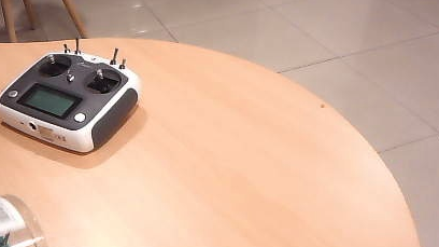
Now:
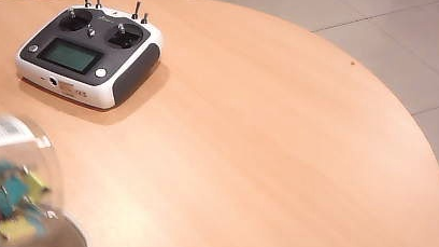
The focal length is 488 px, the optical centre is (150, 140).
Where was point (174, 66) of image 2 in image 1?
[152, 109]
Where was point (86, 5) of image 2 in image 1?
[66, 51]
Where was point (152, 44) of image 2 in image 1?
[130, 89]
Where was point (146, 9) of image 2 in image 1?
[124, 54]
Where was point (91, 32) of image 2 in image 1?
[71, 78]
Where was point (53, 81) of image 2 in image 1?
[32, 126]
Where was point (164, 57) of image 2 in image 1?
[141, 101]
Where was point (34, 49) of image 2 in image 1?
[14, 94]
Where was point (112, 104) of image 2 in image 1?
[91, 147]
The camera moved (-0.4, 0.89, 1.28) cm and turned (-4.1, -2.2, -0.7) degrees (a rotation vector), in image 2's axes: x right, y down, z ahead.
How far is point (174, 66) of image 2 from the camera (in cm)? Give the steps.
Same point in image 1: (152, 109)
Lens distortion: small
Without the rotation = (152, 109) rotated by (4.1, 2.2, 0.7) degrees = (171, 74)
Disparity in y = 74 - 66 = 8 px, too small to triangulate
Estimated depth ≈ 69.3 cm
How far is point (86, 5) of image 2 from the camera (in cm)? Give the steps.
Same point in image 1: (66, 51)
Lens distortion: small
Without the rotation = (66, 51) rotated by (4.1, 2.2, 0.7) degrees = (85, 14)
Disparity in y = 14 - 5 = 9 px, too small to triangulate
Estimated depth ≈ 73.8 cm
